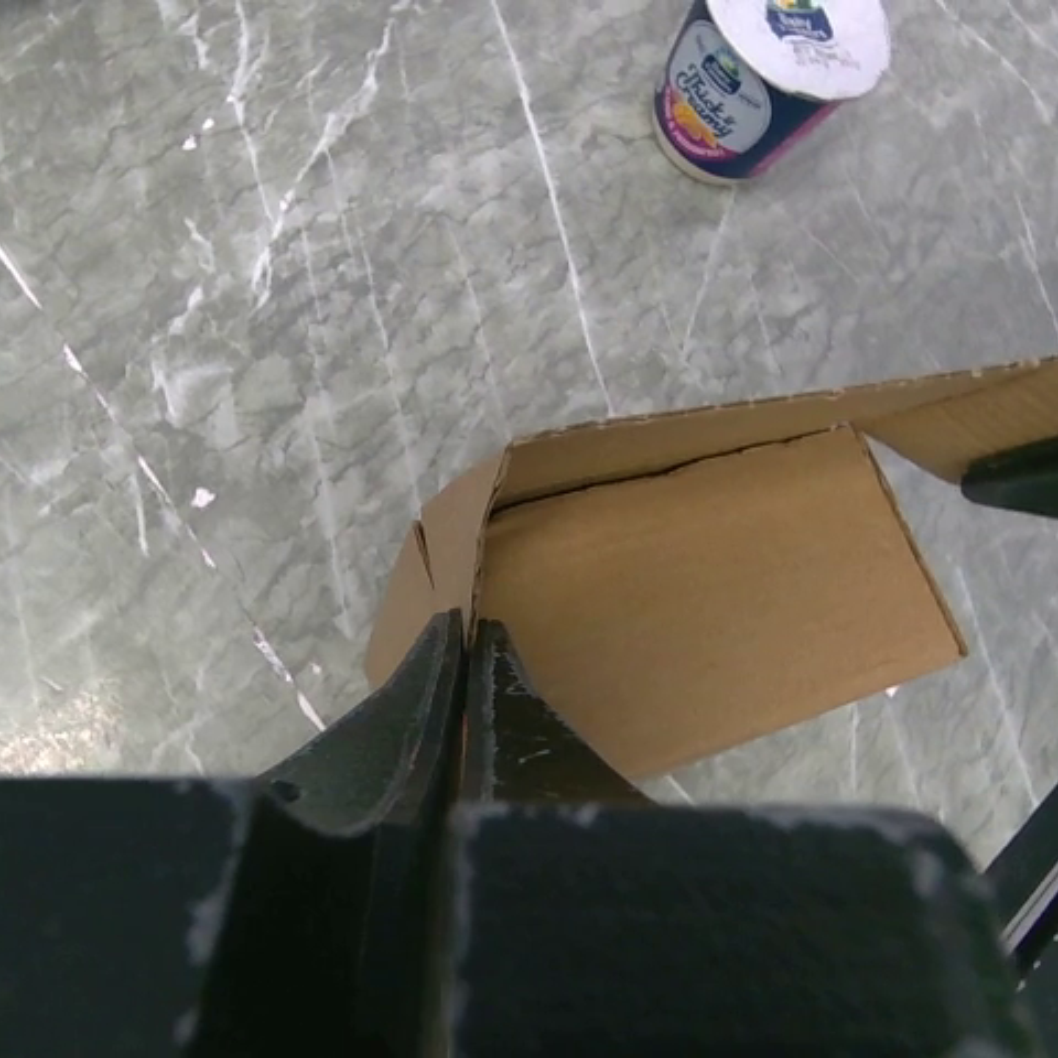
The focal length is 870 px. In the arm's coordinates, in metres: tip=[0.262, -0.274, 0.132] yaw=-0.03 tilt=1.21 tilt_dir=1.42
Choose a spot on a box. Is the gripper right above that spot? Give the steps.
Box: at (704, 578)
Spot straight below the gripper: (370, 707)
Gap right in the picture ≈ 0.050 m
Gap up in the picture ≈ 0.016 m
Picture right, in the arm's axes = (cos(yaw), sin(yaw)) = (cos(-0.03), sin(-0.03)) = (1.000, -0.030)
Picture up, in the arm's axes = (-sin(yaw), cos(yaw)) = (0.030, 1.000)
Move = gap right × picture right + gap up × picture up = 0.050 × (1.000, -0.030) + 0.016 × (0.030, 1.000) = (0.050, 0.015) m
Goal = tip + move = (0.262, -0.274) + (0.050, 0.015) = (0.312, -0.259) m
Length of the move = √(0.050² + 0.015²) = 0.052 m
Lined up (within 0.02 m)? 0.052 ≥ 0.02, so no
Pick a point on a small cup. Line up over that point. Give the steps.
Small cup: at (759, 71)
Spot straight below the gripper: (370, 707)
Gap right in the picture ≈ 0.102 m
Gap up in the picture ≈ 0.200 m
Picture right, in the arm's axes = (cos(yaw), sin(yaw)) = (cos(-0.03), sin(-0.03)) = (1.000, -0.030)
Picture up, in the arm's axes = (-sin(yaw), cos(yaw)) = (0.030, 1.000)
Move = gap right × picture right + gap up × picture up = 0.102 × (1.000, -0.030) + 0.200 × (0.030, 1.000) = (0.108, 0.197) m
Goal = tip + move = (0.262, -0.274) + (0.108, 0.197) = (0.370, -0.077) m
Length of the move = √(0.108² + 0.197²) = 0.225 m
Lined up already (within 0.02 m)? 0.225 ≥ 0.02, so no
